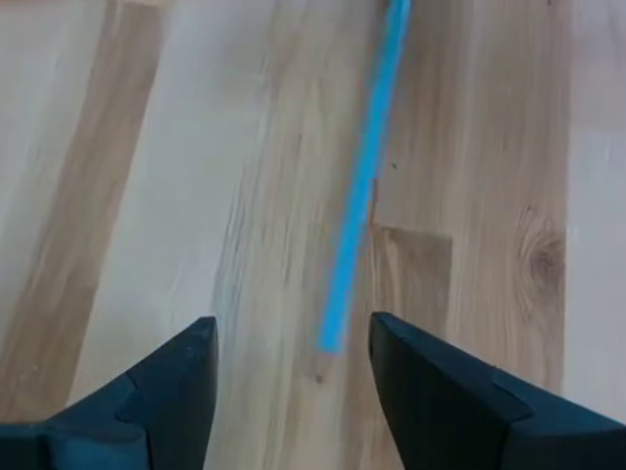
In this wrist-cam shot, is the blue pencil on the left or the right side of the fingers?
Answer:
For the blue pencil, it's right.
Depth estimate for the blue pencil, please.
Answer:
About 16.7 cm.
